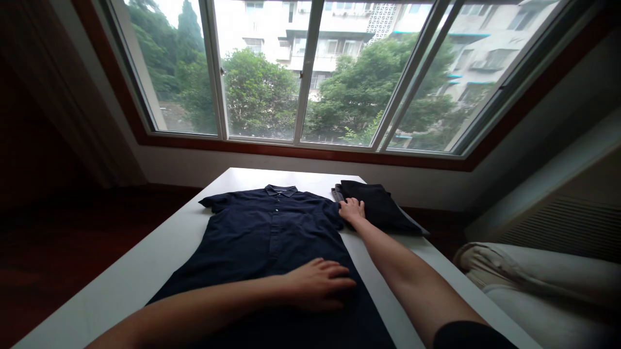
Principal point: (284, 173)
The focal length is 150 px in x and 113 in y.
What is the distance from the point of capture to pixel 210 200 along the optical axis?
636 mm

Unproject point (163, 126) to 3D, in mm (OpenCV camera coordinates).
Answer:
(-1337, -695, 1678)

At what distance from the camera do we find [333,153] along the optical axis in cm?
186.1

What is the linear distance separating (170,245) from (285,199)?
1.461 feet

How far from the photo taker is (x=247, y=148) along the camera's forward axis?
5.641ft

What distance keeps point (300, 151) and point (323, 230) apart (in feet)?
4.482

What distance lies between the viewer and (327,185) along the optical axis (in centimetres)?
86.0

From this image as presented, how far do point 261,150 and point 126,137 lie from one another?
1.378 meters

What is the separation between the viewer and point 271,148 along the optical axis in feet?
5.524

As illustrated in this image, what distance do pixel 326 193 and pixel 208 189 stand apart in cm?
60.5

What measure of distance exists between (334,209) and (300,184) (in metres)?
0.290

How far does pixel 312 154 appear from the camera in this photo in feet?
5.946

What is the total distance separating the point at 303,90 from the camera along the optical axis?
1136 mm

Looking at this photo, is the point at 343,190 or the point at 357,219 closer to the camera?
the point at 357,219

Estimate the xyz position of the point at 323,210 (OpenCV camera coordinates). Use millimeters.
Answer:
(164, 201, 622)

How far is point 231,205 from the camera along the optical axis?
2.095 feet

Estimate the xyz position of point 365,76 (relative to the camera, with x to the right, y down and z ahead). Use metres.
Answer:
(3.898, -6.133, 7.201)

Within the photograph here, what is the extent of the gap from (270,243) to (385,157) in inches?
75.59

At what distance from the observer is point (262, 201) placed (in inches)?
26.40
